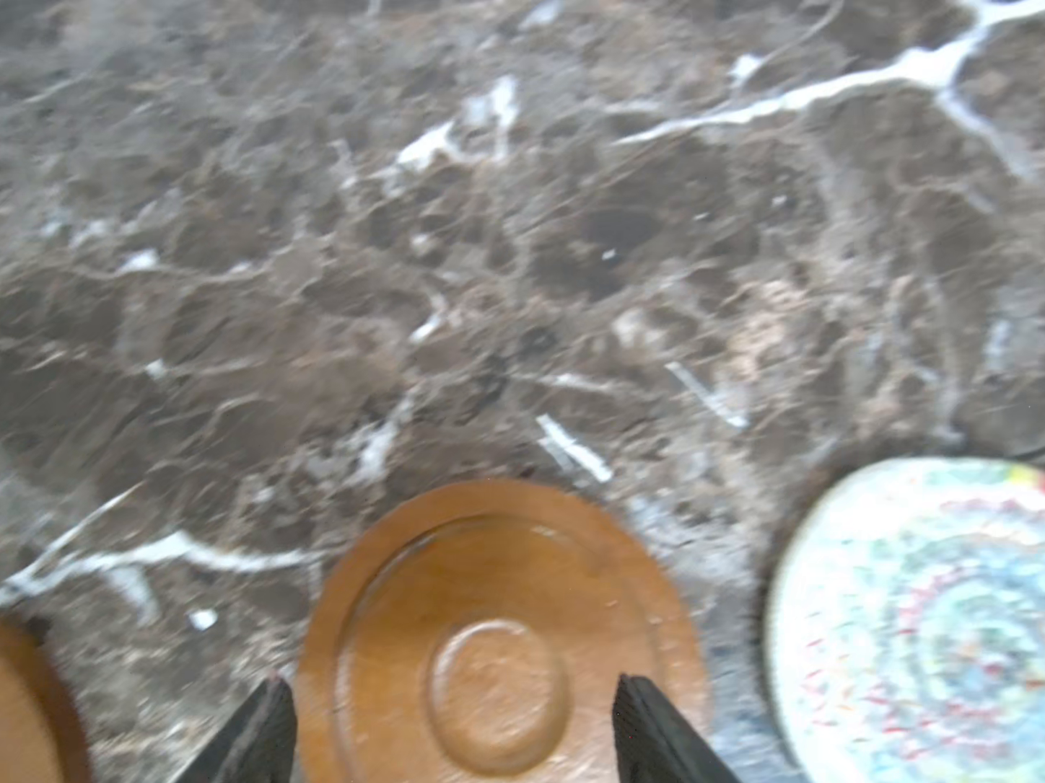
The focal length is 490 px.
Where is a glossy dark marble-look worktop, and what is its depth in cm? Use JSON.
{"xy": [443, 262], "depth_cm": 15.1}
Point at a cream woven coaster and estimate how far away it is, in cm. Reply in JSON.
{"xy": [968, 658], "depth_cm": 12.9}
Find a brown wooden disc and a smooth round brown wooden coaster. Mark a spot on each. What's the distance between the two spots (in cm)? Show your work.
Brown wooden disc: pixel (488, 585), depth ≈ 13.2 cm
Smooth round brown wooden coaster: pixel (499, 675), depth ≈ 13.0 cm
Offset across the image ≈ 2.2 cm
Depth offset = 13.2 - 13.0 = 0.2 cm
Total distance = √(offset across the image² + depth offset²) = √(2.2² + 0.2²) = 2.2 cm
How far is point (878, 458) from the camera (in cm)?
14.1
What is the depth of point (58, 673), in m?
0.14
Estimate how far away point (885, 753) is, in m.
0.13
